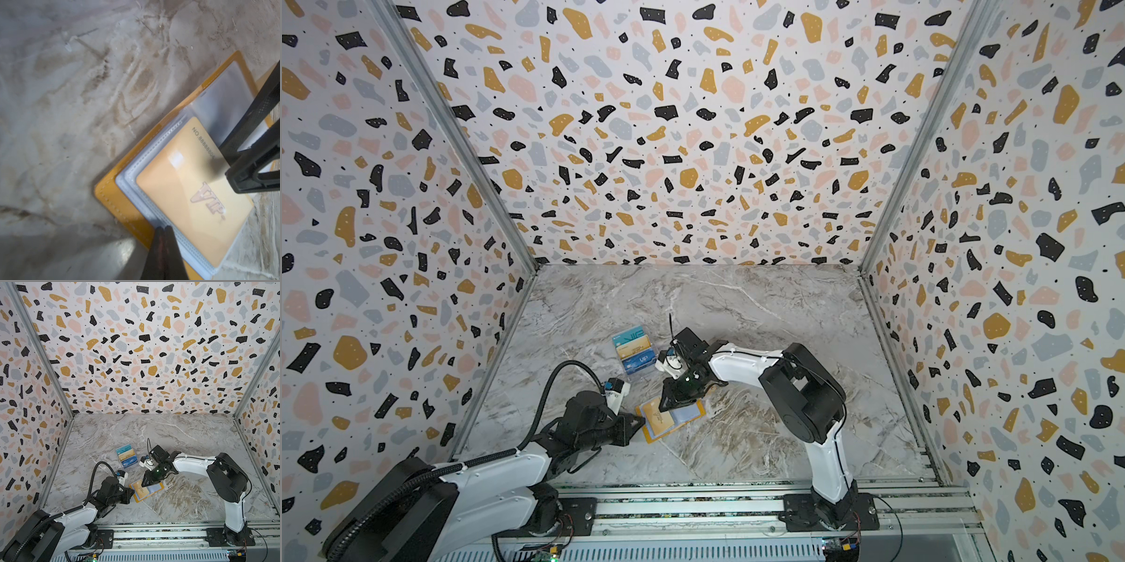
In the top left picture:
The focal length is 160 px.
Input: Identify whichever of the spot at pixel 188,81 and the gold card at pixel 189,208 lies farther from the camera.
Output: the spot at pixel 188,81
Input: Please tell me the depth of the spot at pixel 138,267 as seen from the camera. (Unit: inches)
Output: 3.5 inches
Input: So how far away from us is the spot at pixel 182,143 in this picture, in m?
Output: 0.097 meters
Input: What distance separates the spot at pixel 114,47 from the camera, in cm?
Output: 11.4 centimeters
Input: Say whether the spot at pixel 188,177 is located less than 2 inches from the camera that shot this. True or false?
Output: false
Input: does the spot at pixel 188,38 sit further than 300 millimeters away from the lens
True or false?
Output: false
